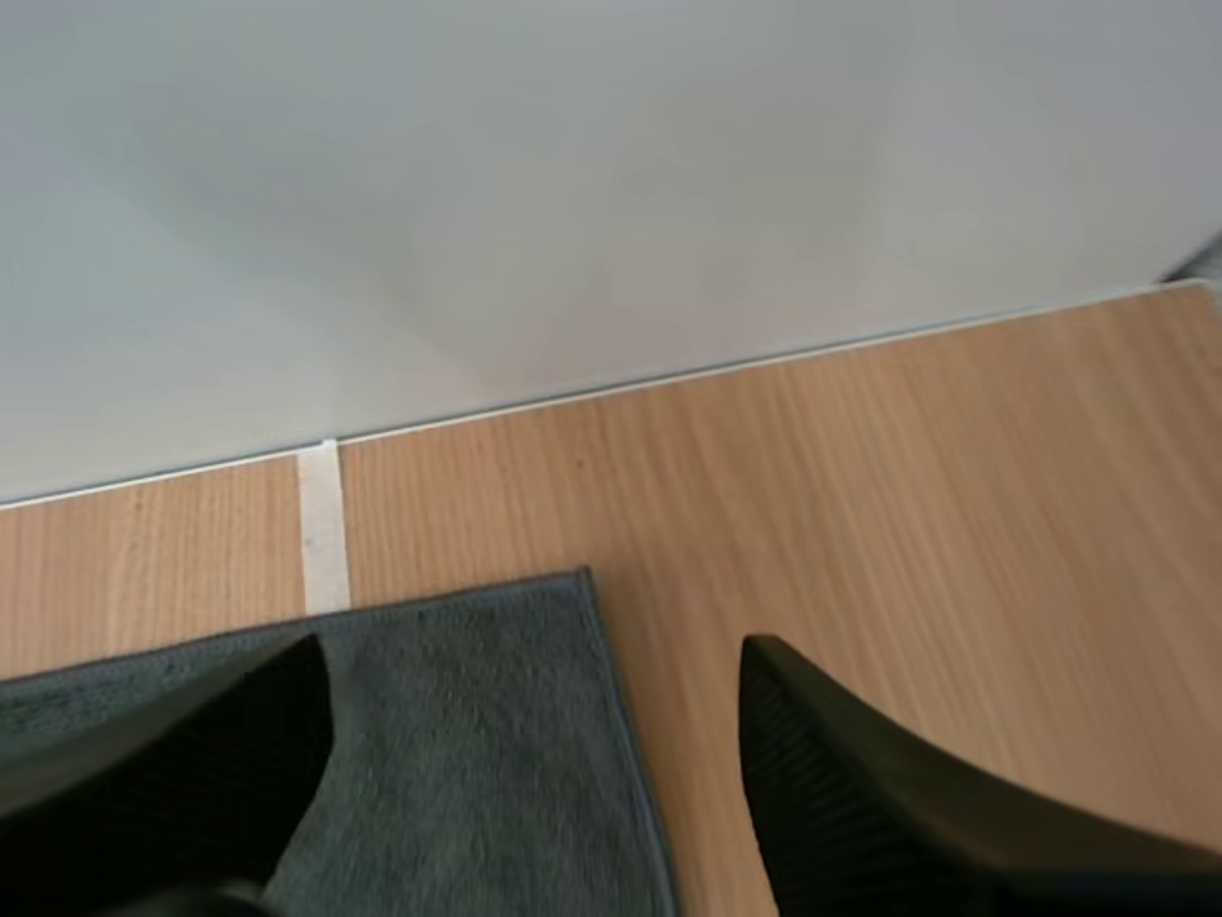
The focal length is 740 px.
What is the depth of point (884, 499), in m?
0.20
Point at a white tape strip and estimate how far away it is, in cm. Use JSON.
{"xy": [319, 486], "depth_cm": 20.6}
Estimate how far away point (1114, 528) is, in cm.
19.6
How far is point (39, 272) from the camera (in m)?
0.12
